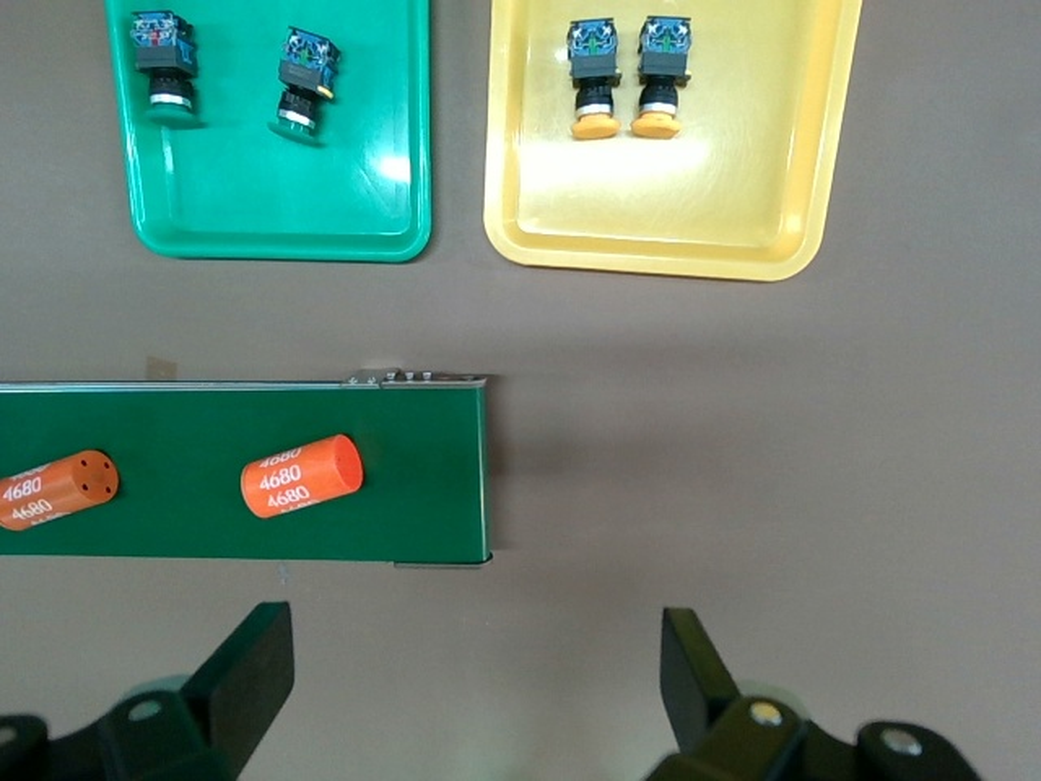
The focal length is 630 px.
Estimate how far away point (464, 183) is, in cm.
52.1
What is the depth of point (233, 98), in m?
0.517
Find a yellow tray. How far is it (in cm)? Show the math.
Location: (724, 199)
Endpoints: (489, 128), (837, 141)
Size in the image = √((837 − 489)² + (141 − 128)²) = 348 px
Actual size ≈ 26.9 cm
Distance from the camera = focal length × actual size ÷ size in the image = 630 × 26.9 ÷ 348 = 48.7 cm
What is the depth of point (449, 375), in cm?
55.1
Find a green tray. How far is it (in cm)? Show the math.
Location: (222, 187)
Endpoints: (122, 130), (428, 130)
Size in the image = 428 − 122 = 306 px
Actual size ≈ 25.1 cm
Distance from the camera = focal length × actual size ÷ size in the image = 630 × 25.1 ÷ 306 = 51.7 cm
